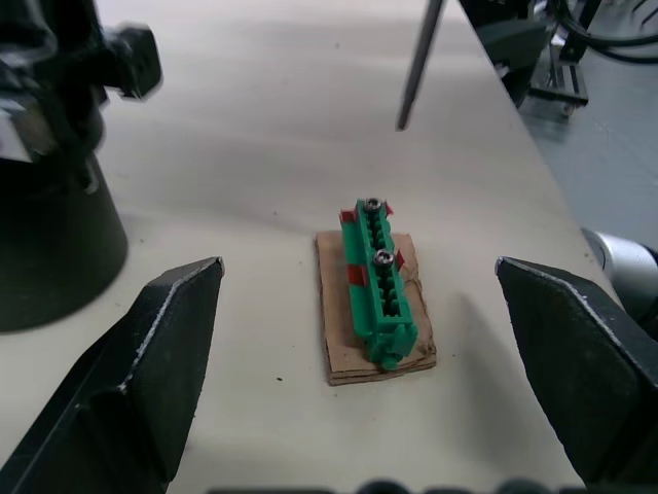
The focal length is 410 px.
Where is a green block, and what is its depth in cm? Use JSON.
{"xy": [382, 318], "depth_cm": 9.2}
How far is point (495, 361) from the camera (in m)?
0.103
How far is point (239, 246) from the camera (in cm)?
12.7
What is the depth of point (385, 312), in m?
0.098
